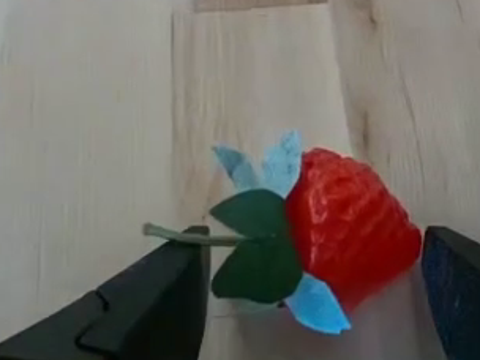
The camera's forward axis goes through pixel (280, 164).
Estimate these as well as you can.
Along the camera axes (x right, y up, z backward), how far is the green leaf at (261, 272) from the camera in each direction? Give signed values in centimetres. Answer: (-0.4, -2.1, -10.2)
